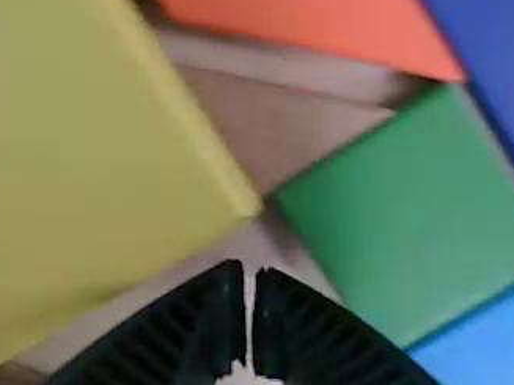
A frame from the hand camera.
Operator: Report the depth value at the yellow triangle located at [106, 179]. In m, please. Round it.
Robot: 0.12 m
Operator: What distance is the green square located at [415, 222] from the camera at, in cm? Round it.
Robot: 13 cm
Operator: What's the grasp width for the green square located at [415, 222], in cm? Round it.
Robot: 4 cm
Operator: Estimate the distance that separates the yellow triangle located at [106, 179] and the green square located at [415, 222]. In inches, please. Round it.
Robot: 2 in
